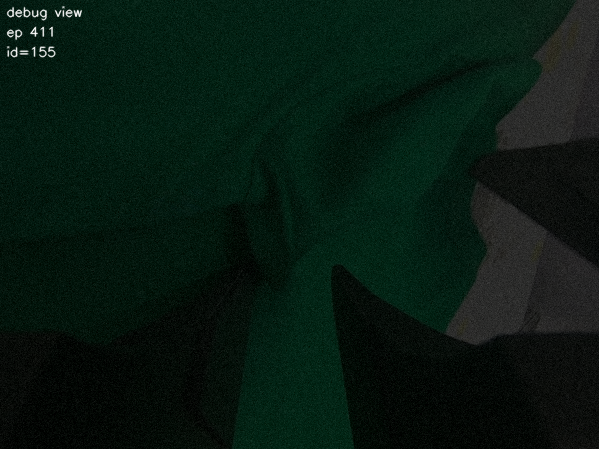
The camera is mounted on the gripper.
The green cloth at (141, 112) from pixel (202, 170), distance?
around 2.5 cm
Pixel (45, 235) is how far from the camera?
around 9.3 cm
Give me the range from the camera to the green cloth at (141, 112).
around 10.3 cm
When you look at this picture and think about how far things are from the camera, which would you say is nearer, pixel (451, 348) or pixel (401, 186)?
pixel (451, 348)
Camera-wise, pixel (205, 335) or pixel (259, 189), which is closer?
pixel (205, 335)
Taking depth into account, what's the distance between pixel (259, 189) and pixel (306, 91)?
around 4.2 cm
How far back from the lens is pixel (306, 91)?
around 13.4 cm
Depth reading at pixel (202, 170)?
around 11.9 cm
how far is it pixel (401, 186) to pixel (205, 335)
around 9.4 cm
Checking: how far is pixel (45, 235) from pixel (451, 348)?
around 9.8 cm
